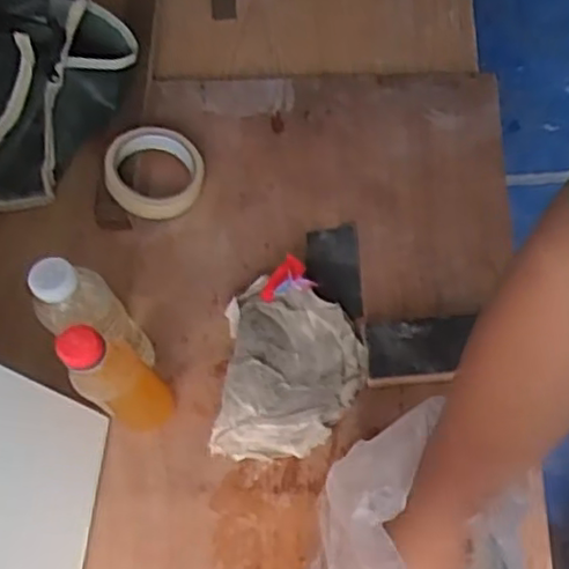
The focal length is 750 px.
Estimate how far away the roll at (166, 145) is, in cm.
78.1
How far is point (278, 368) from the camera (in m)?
0.68
